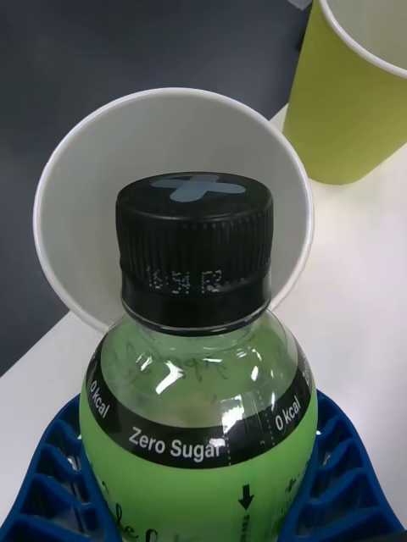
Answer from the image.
Checking: how far is the gray bin at (75, 211) from the surface at (104, 143) in cm? Digits only.
6.5
Checking: how far is the surface at (25, 78) from the surface at (381, 167) in cm? Digits only.
154.8
Checking: how far is the surface at (381, 319) from the surface at (341, 177) in cm? Digits only.
21.2
Checking: how far is the surface at (323, 272) from the surface at (38, 108) in cm? Digits only.
143.2
In terms of distance to the camera, which is greater: the surface at (381, 319) or the gray bin at (75, 211)?
surface at (381, 319)
